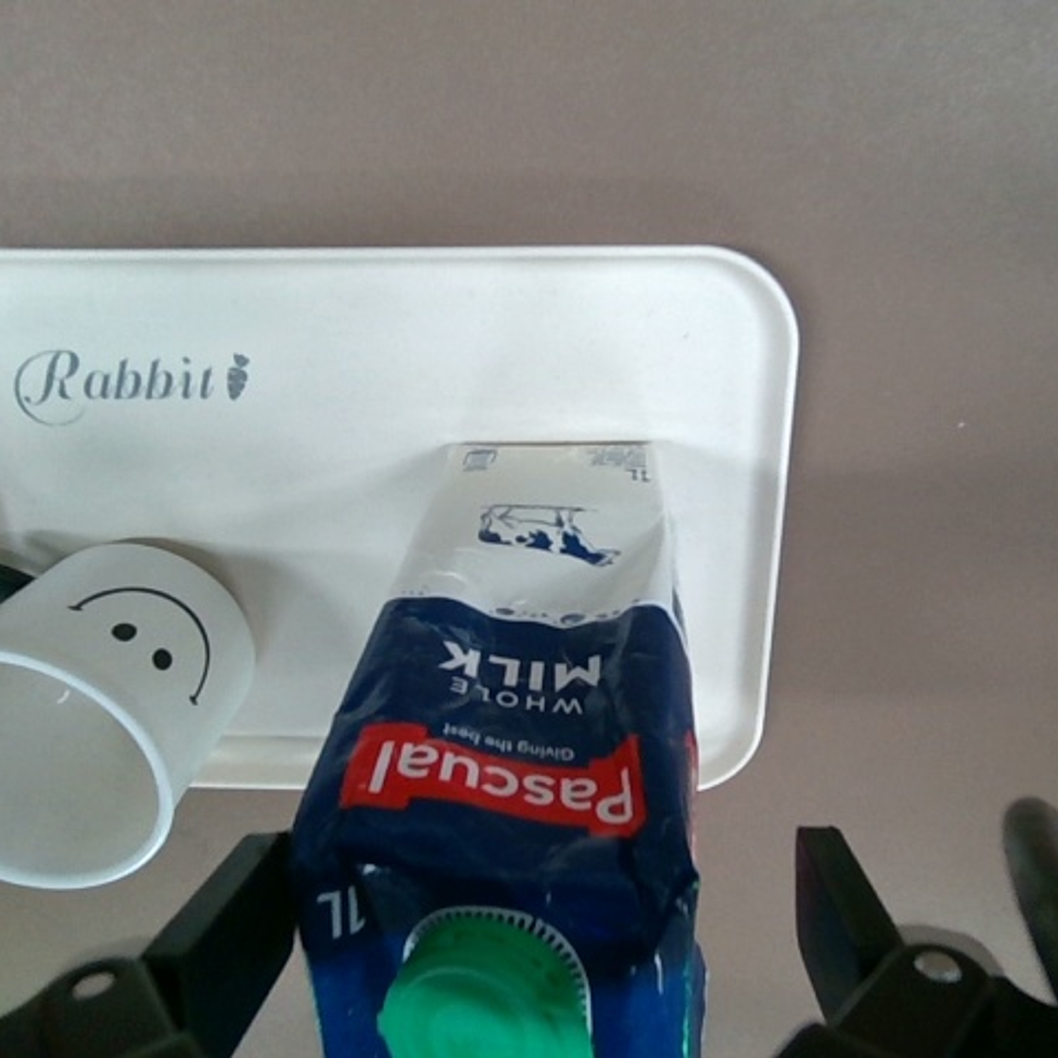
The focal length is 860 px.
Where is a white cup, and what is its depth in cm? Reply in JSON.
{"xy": [54, 732], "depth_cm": 30.8}
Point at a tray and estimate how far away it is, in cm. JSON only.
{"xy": [250, 408], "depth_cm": 30.2}
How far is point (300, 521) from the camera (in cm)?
31.9
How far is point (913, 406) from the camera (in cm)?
30.0
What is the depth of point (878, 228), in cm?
27.6
